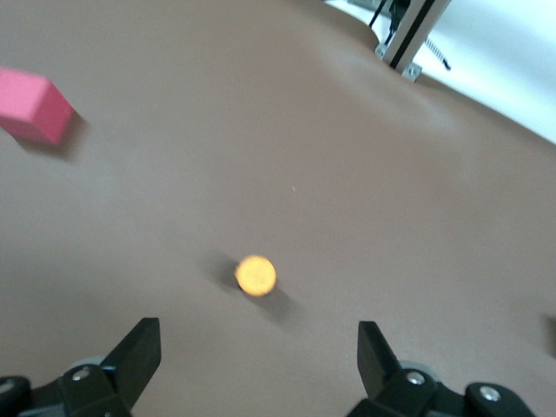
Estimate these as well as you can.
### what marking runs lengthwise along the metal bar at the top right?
a dark stripe

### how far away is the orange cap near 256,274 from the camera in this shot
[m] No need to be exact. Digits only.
0.33

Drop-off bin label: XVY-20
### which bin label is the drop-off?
XVY-20

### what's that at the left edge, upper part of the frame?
a pink block

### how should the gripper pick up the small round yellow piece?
Center the jaws over it and close gently on its sides so it doesn't slip or roll away.

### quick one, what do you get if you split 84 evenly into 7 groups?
Each group gets 12, since 84 divided by 7 is 12.

